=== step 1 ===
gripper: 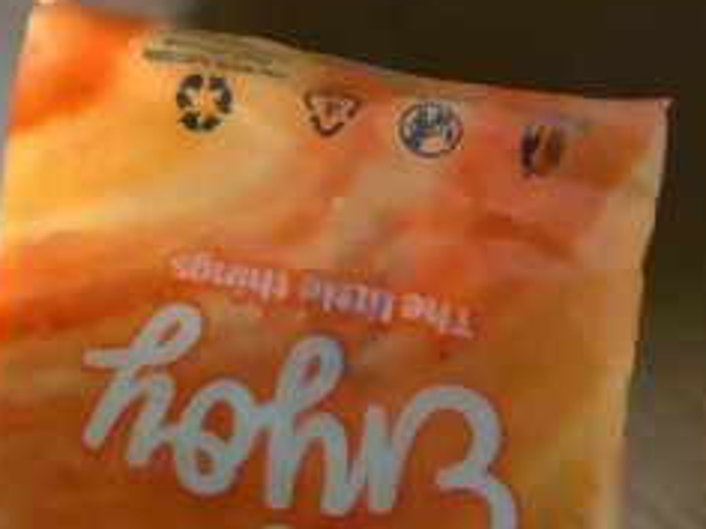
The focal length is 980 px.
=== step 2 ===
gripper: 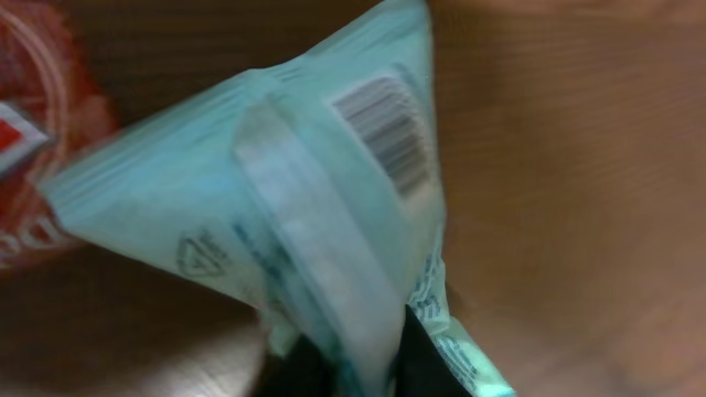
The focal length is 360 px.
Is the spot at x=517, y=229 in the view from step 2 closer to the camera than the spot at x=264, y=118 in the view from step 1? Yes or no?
No
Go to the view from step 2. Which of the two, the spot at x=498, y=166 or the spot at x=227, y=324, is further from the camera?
The spot at x=498, y=166
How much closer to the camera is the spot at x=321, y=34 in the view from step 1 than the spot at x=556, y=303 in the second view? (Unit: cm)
4.4 centimetres
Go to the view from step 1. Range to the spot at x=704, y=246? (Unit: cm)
~13.9 centimetres
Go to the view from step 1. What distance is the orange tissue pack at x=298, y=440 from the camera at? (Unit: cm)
~6.7 centimetres
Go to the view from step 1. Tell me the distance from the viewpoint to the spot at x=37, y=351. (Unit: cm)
~6.9 centimetres
